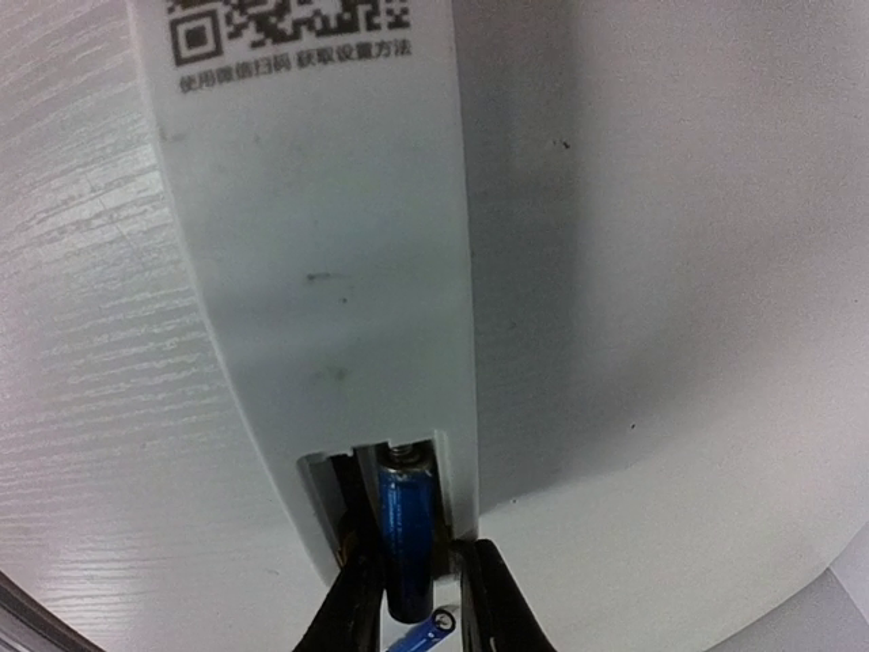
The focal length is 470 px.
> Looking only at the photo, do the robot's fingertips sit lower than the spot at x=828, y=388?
yes
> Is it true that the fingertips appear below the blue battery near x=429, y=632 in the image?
no
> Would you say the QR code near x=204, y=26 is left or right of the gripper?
left
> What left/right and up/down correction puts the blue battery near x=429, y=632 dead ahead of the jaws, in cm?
right: 0 centimeters and down: 8 centimeters
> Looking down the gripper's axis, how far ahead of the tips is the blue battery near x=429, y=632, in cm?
~2 centimeters
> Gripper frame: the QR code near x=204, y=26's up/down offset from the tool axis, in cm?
up: 10 centimeters
